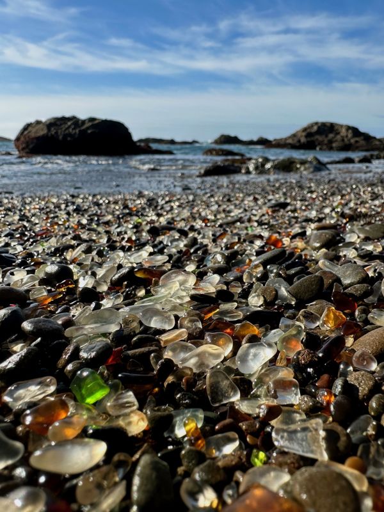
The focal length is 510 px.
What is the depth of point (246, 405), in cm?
14.7
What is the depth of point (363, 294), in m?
0.215
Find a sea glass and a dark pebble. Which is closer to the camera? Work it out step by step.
Sea glass: pixel (69, 456), depth: about 12.3 cm
Dark pebble: pixel (43, 328), depth: about 18.1 cm
Compare the depths: 12.3 < 18.1
Closer: sea glass
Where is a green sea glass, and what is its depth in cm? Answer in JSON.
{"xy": [88, 386], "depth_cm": 15.1}
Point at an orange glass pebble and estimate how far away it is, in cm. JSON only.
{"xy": [45, 415], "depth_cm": 13.6}
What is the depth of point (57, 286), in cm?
25.0
